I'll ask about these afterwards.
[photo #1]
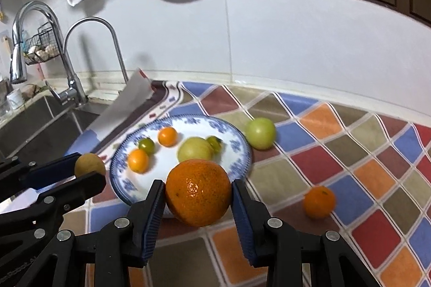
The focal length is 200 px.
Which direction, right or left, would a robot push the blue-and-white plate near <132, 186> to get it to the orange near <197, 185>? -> right
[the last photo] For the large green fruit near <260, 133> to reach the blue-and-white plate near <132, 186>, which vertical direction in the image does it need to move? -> down
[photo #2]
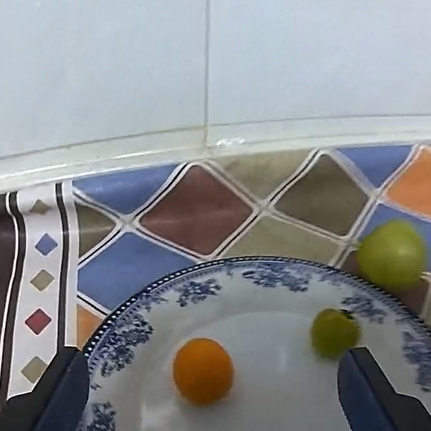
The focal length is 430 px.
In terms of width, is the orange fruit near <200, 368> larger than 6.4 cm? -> no
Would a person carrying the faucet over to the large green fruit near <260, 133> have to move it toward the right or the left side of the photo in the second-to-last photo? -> right
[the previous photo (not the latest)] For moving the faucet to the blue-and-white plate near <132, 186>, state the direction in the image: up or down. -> down
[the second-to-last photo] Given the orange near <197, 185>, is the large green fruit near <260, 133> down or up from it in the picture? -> up
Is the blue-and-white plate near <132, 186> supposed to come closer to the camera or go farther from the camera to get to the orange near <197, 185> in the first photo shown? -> closer
